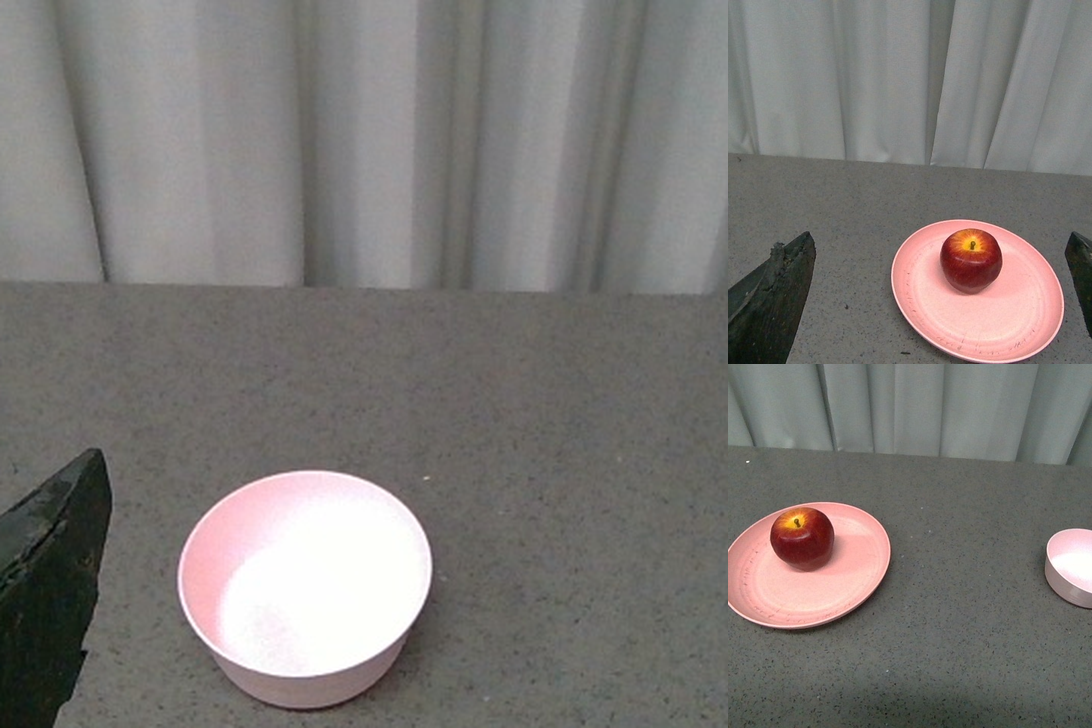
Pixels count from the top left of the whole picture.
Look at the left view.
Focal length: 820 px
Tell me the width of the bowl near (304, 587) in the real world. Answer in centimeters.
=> 12.2
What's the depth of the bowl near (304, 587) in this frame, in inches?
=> 16.9
